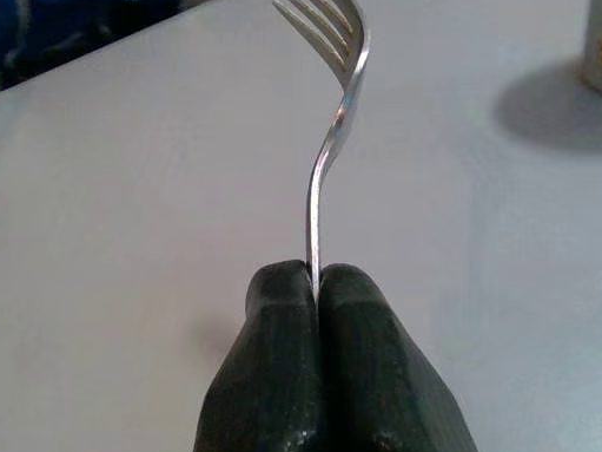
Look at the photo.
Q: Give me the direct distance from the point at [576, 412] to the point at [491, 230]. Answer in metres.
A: 0.080 meters
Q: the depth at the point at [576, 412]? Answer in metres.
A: 0.147 meters
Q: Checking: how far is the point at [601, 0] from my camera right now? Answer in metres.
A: 0.220 meters
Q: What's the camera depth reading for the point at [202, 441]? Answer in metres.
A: 0.061 meters
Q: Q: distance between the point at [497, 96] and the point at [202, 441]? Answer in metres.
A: 0.263 meters
